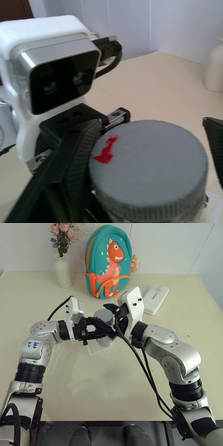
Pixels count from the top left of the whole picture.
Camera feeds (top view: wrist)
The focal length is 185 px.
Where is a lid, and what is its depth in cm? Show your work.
Location: (151, 158)
Endpoints: (89, 171), (207, 171)
Size in the image = 207 - 89 = 118 px
Actual size ≈ 4.6 cm
Depth = focal length · actual size / size in the image = 185 · 4.6 / 118 = 7.2 cm
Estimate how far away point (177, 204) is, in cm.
6.1
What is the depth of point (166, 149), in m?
0.08
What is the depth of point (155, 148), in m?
0.08
